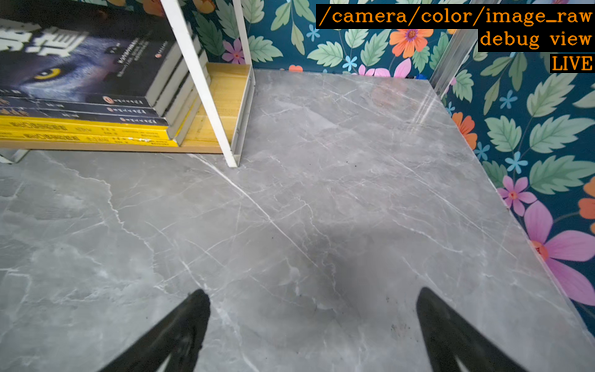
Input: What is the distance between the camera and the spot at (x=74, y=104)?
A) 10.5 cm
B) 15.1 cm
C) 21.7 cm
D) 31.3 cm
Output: C
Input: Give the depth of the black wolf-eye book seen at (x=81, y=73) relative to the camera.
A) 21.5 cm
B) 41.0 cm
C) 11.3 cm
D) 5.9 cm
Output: A
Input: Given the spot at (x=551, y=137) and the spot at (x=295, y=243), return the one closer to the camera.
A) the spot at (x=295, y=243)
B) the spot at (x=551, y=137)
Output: A
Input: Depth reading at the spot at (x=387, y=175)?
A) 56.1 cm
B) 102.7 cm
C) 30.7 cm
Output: C
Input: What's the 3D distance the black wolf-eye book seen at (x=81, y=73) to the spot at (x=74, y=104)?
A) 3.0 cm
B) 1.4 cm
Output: A
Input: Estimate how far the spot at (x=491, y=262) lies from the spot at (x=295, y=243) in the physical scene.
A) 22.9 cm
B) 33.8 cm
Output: A
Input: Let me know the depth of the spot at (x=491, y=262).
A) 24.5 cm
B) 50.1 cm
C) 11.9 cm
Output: A
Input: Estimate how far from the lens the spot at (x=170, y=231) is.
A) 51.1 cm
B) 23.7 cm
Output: B
